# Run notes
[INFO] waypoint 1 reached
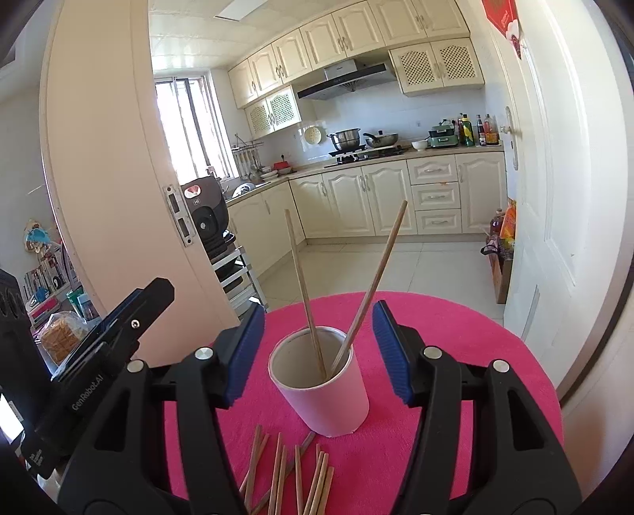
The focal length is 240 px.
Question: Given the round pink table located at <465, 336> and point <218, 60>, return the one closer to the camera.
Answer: round pink table located at <465, 336>

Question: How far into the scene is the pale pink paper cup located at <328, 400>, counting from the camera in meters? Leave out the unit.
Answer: 0.176

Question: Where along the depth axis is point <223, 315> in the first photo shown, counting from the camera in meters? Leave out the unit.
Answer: 0.560

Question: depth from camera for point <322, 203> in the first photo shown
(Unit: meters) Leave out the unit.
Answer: 2.385

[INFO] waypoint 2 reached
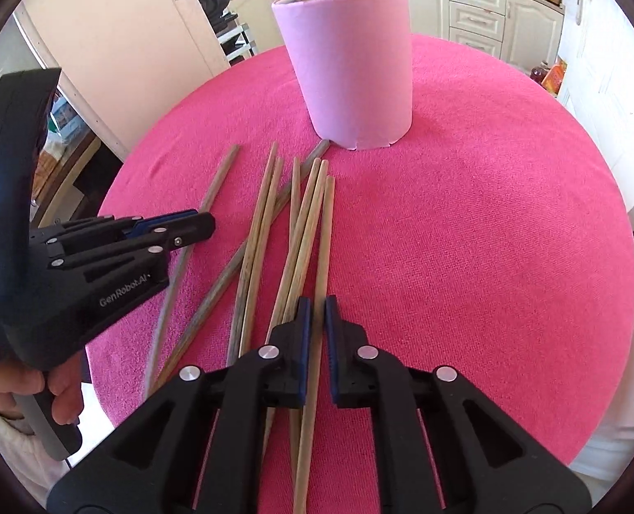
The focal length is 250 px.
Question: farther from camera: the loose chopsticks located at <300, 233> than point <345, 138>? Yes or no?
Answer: no

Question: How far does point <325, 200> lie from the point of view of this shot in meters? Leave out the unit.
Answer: 0.150

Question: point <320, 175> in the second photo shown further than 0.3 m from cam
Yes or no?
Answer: no

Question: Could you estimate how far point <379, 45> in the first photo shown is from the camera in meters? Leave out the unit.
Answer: 1.504

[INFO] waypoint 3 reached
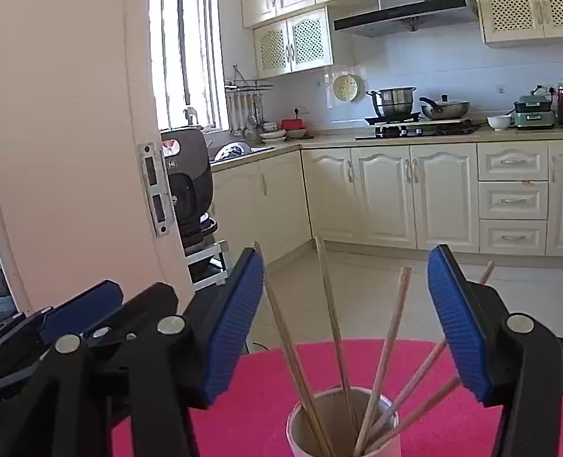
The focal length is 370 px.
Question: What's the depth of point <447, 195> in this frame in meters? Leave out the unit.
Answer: 1.959

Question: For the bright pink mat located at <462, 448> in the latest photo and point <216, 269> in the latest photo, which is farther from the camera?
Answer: point <216, 269> in the latest photo

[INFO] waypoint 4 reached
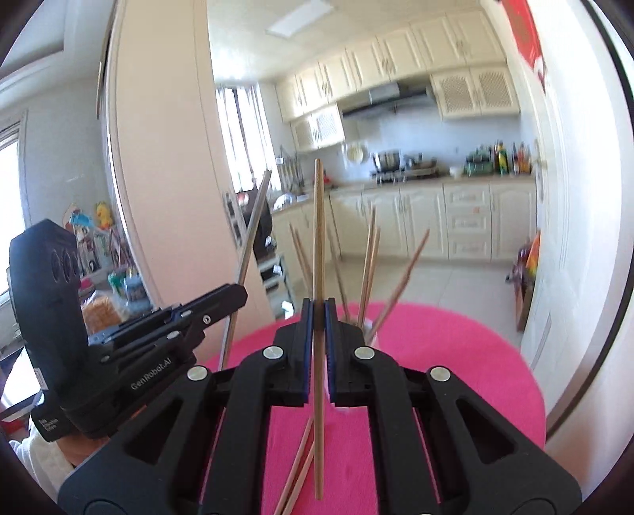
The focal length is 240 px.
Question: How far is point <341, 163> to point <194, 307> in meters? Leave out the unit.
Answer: 2.965

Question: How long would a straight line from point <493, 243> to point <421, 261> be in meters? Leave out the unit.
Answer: 0.717

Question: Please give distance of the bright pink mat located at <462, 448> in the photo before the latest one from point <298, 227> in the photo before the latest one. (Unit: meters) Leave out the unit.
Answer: 2.324

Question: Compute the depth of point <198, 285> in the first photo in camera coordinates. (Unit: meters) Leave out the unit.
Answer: 0.509

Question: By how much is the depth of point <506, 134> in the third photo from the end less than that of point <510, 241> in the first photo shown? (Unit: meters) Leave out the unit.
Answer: 0.965

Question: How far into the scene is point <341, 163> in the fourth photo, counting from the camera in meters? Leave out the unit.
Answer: 2.889

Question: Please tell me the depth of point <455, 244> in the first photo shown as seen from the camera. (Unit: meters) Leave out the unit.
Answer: 1.833

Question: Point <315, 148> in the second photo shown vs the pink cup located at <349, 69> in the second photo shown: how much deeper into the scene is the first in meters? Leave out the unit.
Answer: 0.060

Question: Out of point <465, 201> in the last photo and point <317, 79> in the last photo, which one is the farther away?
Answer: point <317, 79> in the last photo

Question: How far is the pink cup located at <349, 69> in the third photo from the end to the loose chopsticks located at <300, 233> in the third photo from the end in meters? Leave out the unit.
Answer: 0.097

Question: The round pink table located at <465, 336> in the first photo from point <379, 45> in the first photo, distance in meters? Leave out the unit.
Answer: 2.203

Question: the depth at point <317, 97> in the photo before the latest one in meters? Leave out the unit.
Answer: 2.854

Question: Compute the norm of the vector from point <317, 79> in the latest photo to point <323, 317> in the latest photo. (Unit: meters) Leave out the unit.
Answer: 2.829

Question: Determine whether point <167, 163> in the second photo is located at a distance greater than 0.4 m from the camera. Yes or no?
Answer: no

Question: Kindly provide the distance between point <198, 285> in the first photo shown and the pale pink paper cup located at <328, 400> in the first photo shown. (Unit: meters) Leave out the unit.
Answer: 0.440

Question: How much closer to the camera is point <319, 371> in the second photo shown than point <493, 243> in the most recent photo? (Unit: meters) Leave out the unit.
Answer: 1.529

